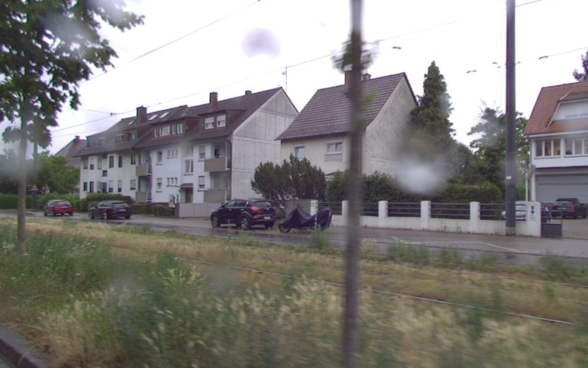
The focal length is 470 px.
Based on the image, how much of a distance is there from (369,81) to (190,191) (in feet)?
148

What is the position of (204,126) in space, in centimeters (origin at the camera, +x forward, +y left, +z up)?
(4571, 839, 539)

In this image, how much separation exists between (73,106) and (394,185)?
18.0m

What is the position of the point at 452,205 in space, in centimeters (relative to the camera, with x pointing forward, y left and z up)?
(2093, -735, -96)

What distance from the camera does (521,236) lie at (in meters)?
18.1

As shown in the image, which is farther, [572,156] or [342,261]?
[572,156]

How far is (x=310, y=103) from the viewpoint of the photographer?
129ft

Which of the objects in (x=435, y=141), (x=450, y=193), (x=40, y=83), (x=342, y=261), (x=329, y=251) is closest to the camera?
(x=40, y=83)

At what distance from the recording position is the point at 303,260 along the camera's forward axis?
39.3 feet

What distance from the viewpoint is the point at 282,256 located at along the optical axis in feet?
42.3

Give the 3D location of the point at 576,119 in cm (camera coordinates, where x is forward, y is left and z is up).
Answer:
(3920, -2516, 561)

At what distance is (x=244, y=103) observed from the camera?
47.7m

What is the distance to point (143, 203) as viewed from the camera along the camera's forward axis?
5123 cm

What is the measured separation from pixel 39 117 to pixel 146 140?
1886 inches

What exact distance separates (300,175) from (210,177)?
16.6 meters

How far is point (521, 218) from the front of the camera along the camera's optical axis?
18.4 metres

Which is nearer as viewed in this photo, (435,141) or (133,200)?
(435,141)

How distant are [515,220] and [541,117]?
28947mm

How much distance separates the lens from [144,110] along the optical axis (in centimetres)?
5974

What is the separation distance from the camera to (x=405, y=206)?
23.5 m

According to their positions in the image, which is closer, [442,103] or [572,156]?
[442,103]

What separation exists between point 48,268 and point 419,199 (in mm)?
18050

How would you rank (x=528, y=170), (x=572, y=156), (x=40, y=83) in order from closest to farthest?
(x=40, y=83) → (x=528, y=170) → (x=572, y=156)
